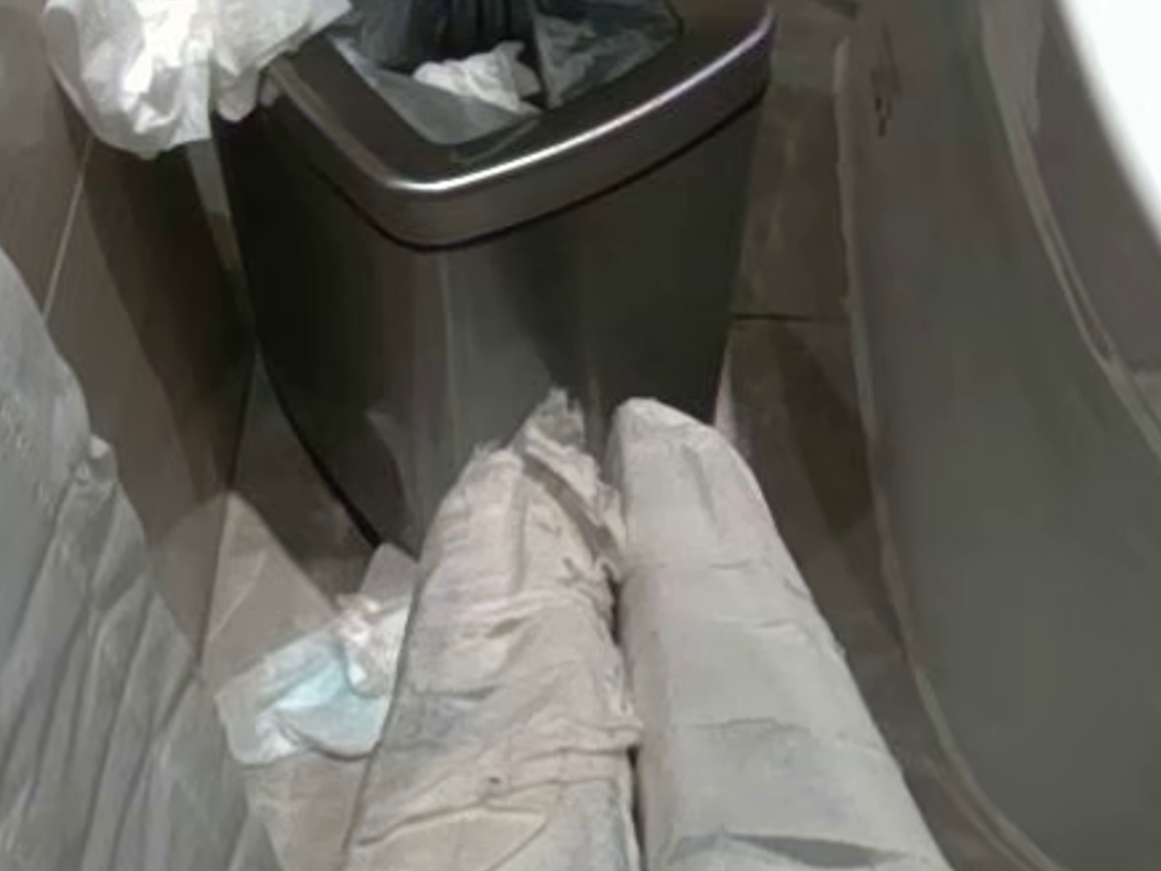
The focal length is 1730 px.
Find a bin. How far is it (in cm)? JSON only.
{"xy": [480, 243], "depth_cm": 63.6}
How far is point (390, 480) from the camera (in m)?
0.810
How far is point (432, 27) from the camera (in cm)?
79.6
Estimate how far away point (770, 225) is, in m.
0.982
